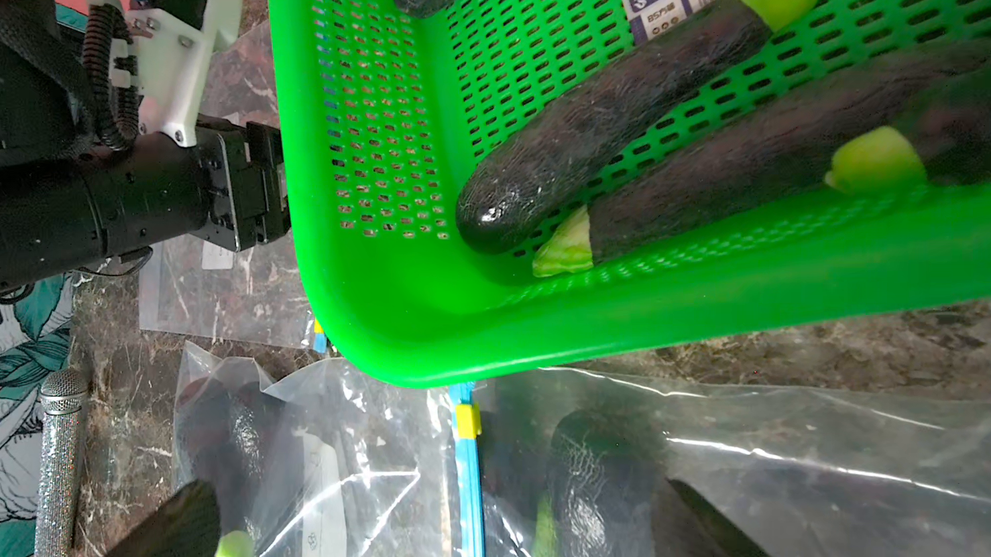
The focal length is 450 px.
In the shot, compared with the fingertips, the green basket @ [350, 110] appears higher.
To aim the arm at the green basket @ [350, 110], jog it 43 millimetres left and 43 millimetres up.
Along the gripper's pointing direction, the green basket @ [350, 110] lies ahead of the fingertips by 170 millimetres.
